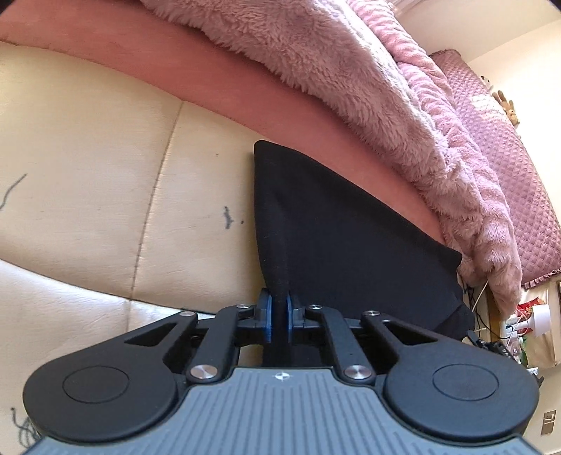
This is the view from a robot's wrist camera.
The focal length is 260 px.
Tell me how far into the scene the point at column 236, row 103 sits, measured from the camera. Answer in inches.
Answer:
8.1 in.
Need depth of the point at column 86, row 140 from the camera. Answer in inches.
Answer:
4.6 in.
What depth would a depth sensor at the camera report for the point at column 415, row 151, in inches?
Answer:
12.8 in.
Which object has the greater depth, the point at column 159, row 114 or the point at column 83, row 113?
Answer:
The point at column 159, row 114.
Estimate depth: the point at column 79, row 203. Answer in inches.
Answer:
4.2 in.
